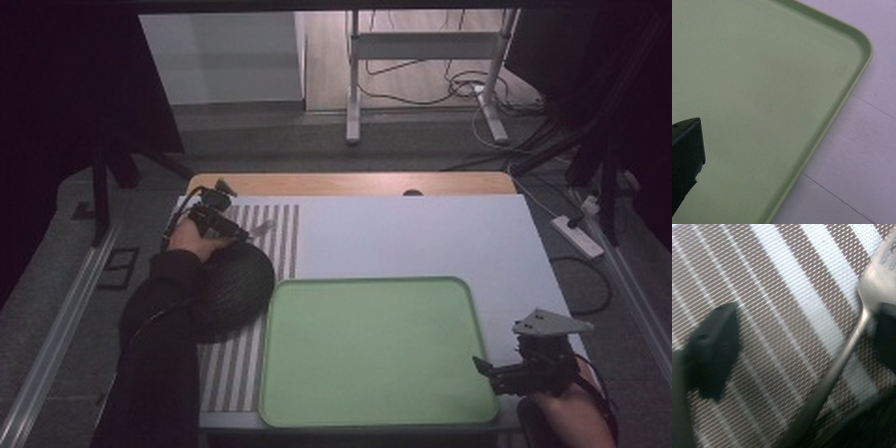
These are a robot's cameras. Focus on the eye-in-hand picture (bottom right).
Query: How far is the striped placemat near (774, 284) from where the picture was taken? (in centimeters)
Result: About 10.8 cm
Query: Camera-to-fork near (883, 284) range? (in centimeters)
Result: About 10.5 cm
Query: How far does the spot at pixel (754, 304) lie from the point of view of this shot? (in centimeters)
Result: About 10.7 cm
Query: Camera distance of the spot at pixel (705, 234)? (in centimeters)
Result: About 11.0 cm
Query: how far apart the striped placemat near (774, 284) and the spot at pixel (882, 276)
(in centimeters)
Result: About 5.8 cm
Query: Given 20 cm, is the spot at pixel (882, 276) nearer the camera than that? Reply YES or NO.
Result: YES
